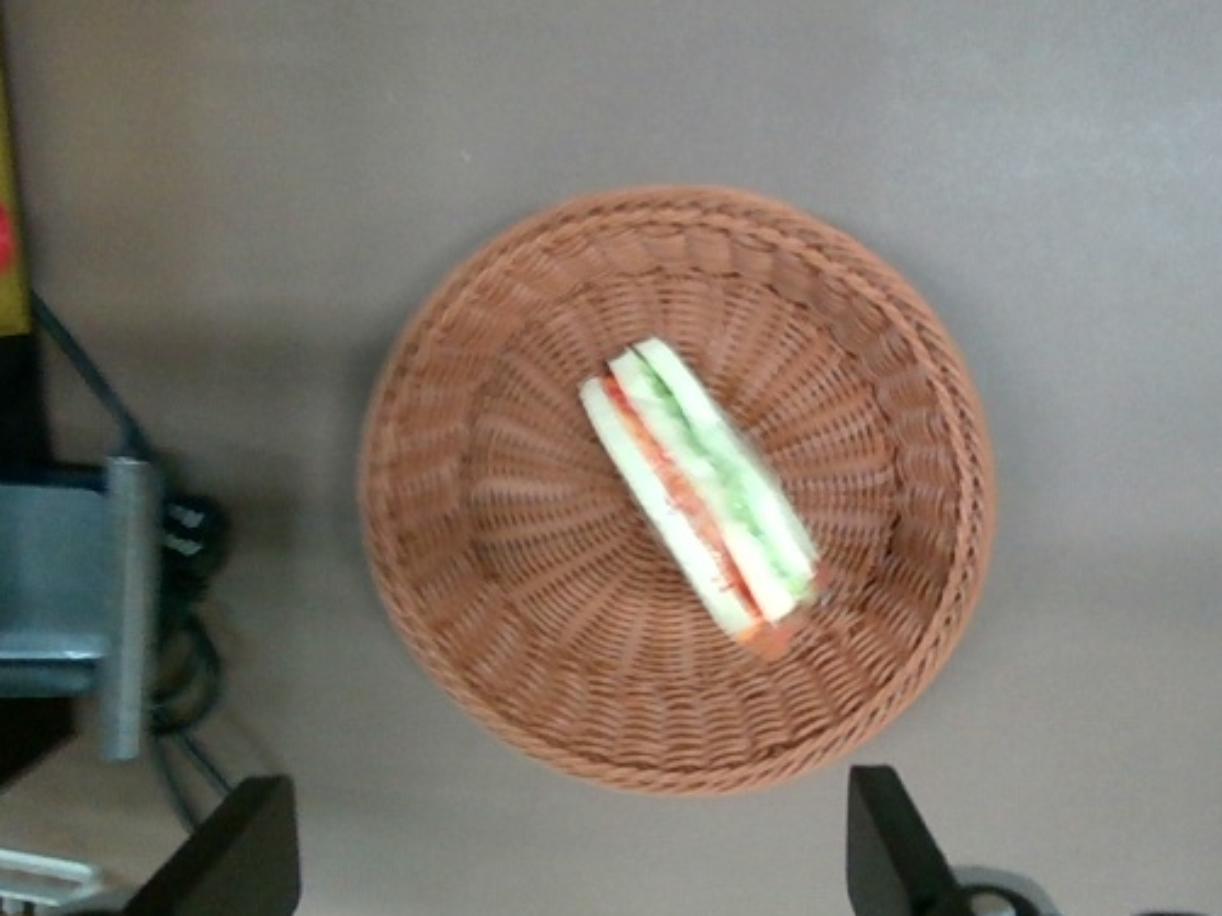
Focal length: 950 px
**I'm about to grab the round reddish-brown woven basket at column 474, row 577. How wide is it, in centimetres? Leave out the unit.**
29.0

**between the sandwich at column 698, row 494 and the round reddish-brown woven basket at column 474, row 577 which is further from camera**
round reddish-brown woven basket

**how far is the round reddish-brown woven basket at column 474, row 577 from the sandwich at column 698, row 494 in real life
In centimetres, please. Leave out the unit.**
15.5

